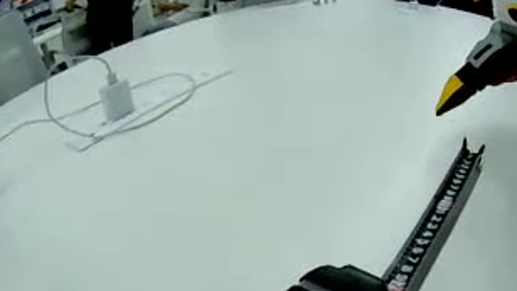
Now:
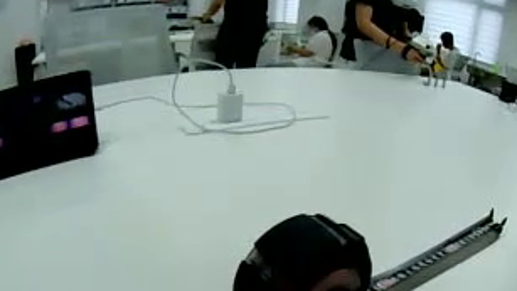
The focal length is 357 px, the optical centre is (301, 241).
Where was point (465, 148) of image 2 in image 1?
[391, 64]
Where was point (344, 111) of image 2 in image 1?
[244, 58]
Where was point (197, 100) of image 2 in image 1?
[78, 104]
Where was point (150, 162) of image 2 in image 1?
[47, 206]
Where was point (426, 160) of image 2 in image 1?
[359, 90]
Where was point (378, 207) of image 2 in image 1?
[334, 172]
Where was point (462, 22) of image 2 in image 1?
out of view
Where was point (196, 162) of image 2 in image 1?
[98, 185]
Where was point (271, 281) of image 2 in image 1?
out of view
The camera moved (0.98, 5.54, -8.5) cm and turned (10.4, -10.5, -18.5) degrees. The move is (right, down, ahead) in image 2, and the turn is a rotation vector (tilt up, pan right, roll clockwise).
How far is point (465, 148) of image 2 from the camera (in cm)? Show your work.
In image 1: (391, 64)
Lens distortion: too large to triangulate
Estimated depth ≈ 66.0 cm
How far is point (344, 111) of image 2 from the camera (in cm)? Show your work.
In image 1: (244, 58)
Lens distortion: too large to triangulate
Estimated depth ≈ 74.8 cm
